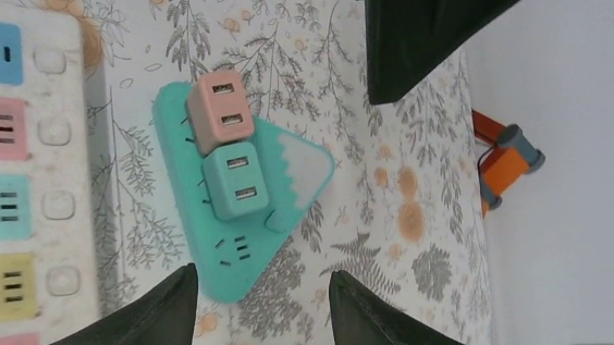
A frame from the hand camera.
- For someone opposite the camera, to bring the teal cube plug at <233, 173> closer to the white power strip, should I say move it to your left or right?
A: left
B: right
- B
- In a Ken Burns effect going from the white power strip to the teal cube plug at <233, 173>, does the view drift right or left?
A: left
B: right
- B
